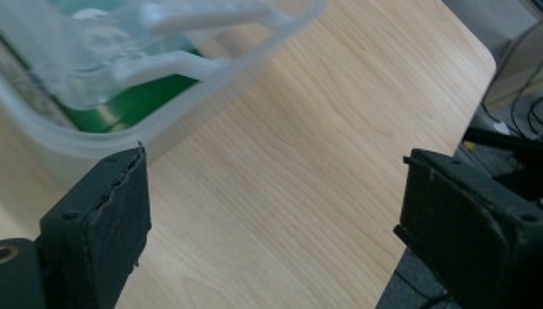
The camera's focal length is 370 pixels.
I need the actual distance from the spot at column 287, row 183 to the spot at column 2, row 196, not the on-screen one. Report lengths in mm. Leave out the unit.
185
I need the actual distance from the spot at column 451, row 146 to the spot at column 461, row 10, not the on-screen one. Report lengths in mm. Leave out the unit.
1596
I need the actual distance from the spot at column 451, row 211 to the spot at column 417, row 135, not the on-screen one. Report lengths in mm. Leave out the unit.
303
whether the spot at column 451, row 211 is farther from the viewer than the spot at column 287, row 183
Answer yes or no.
no
What distance is the spot at column 451, row 146 from the camera at? Report lengths in mm. Leave out the unit.
383
